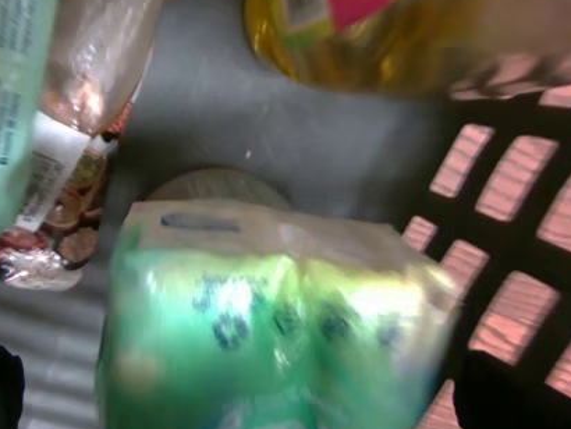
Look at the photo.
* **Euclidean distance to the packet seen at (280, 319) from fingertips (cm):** 3.8
